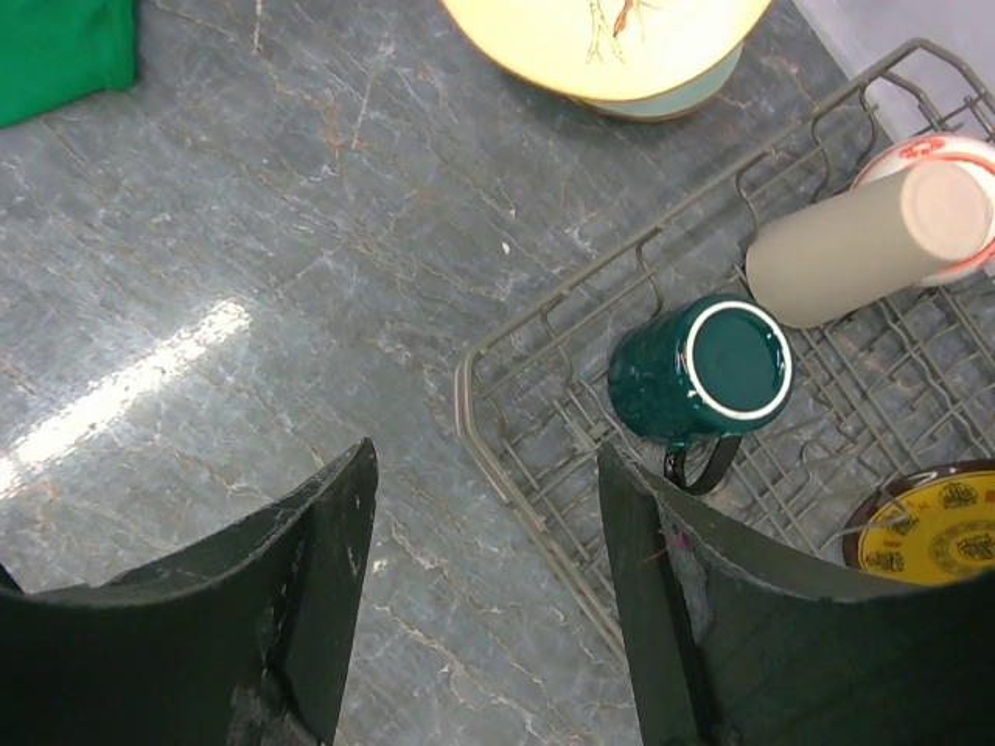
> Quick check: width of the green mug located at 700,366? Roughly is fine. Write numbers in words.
eleven centimetres
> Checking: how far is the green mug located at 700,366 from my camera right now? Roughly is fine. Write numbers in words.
thirty-four centimetres
